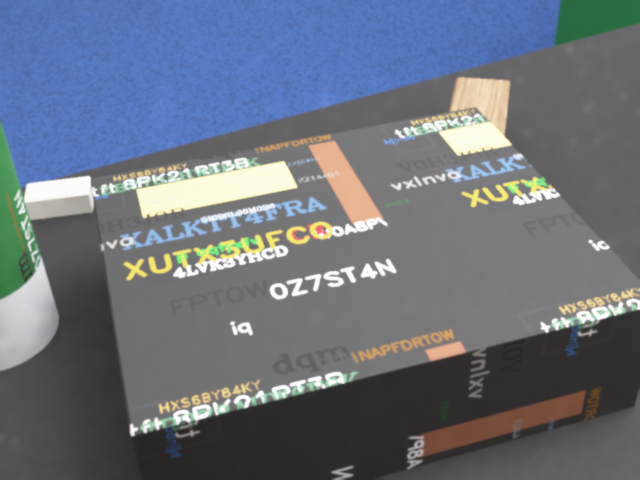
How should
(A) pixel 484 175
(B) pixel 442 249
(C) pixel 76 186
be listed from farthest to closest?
(C) pixel 76 186
(A) pixel 484 175
(B) pixel 442 249

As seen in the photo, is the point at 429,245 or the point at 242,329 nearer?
the point at 242,329

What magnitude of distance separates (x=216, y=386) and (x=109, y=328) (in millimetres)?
136

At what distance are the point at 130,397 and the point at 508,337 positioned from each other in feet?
0.465

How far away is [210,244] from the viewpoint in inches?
14.93

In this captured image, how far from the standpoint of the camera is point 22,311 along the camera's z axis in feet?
1.312

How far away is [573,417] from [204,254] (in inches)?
6.80

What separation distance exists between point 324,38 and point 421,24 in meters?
0.330

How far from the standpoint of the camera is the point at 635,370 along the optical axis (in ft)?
1.178

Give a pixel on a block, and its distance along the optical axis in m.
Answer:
(59, 198), 0.500 m

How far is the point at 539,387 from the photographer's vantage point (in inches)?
13.65

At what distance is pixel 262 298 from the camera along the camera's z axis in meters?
0.349

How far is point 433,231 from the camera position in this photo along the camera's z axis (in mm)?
380

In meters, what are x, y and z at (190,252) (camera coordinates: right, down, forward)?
(-0.056, 0.005, 0.375)

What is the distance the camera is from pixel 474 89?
535 mm

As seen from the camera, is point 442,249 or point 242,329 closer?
point 242,329

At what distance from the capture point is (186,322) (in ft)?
1.113

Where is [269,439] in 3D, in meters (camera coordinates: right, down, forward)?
(-0.019, 0.074, 0.317)
